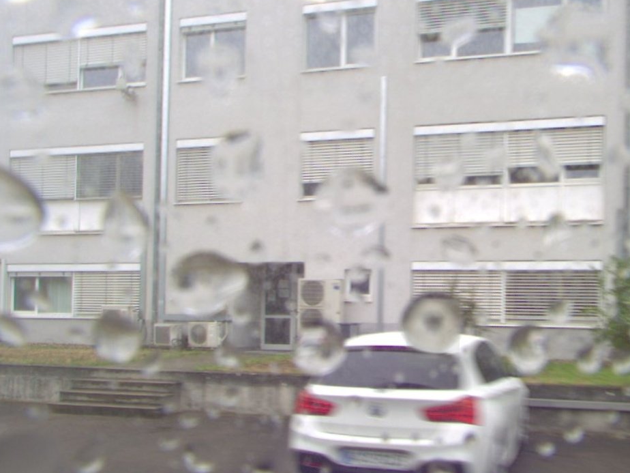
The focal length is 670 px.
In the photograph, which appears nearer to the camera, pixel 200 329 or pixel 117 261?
pixel 200 329

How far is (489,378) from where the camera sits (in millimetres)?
5858

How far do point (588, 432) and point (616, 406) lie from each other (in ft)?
1.69

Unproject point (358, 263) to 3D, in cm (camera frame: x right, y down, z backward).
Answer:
(107, 61, -1612)

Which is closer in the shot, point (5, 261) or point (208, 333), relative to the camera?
point (208, 333)

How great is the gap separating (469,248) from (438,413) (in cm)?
1061

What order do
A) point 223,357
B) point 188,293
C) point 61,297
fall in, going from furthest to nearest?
1. point 61,297
2. point 188,293
3. point 223,357

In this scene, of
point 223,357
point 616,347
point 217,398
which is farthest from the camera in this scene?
point 223,357

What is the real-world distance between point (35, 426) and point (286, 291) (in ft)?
31.5

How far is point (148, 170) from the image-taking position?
1841cm

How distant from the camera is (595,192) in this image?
14.6 metres

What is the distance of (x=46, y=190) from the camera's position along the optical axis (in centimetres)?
1964

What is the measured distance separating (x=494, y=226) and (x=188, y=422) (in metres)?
8.43

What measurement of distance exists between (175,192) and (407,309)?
6.85 meters

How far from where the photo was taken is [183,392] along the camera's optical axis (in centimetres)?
1105

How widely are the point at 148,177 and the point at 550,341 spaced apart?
1101 cm

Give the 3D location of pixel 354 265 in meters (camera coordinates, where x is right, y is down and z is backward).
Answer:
(0.97, 0.66, -16.13)

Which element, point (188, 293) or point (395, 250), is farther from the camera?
point (188, 293)

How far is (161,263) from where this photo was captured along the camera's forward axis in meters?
18.0

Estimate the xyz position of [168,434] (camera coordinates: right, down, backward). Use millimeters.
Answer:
(-1932, 2519, -8863)

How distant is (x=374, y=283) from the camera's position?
52.2 ft

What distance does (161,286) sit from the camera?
17869 millimetres

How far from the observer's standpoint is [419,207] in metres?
15.9
